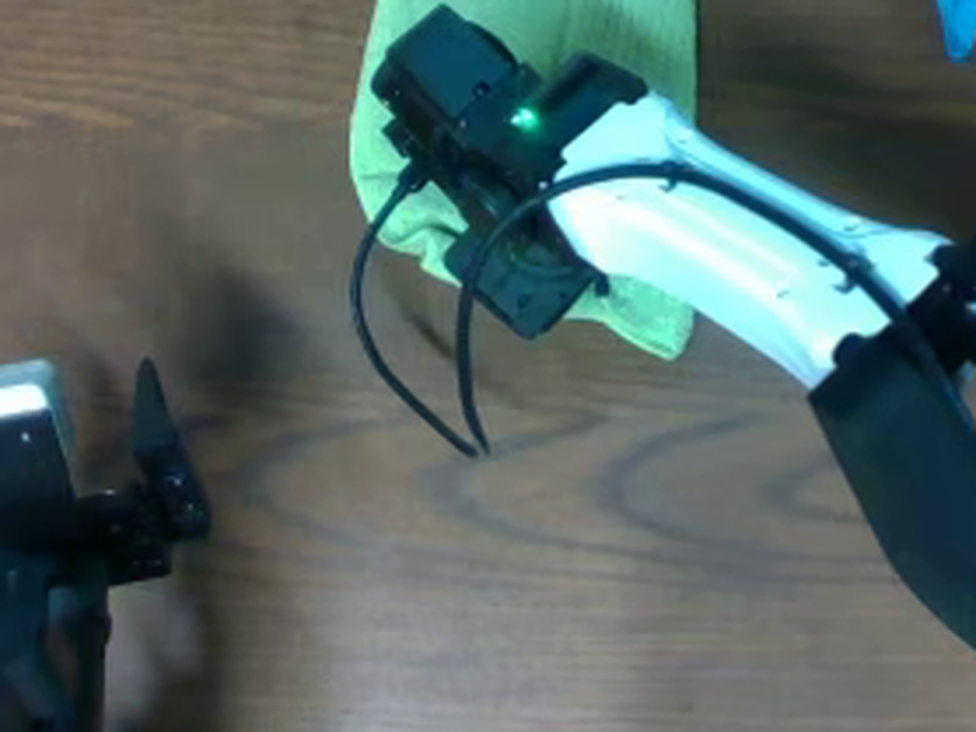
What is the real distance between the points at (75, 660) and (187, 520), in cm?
12.5
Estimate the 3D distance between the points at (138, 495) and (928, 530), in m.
0.364
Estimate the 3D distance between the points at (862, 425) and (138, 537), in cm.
37.3
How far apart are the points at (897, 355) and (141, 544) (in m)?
0.384
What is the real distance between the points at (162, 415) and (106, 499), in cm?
5.1
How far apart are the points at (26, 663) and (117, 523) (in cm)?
12.4
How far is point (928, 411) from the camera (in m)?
0.488
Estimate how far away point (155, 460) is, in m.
0.718
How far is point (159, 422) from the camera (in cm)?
72.6
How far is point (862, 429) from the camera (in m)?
0.483
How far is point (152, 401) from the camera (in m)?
0.742
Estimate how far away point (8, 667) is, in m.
0.575
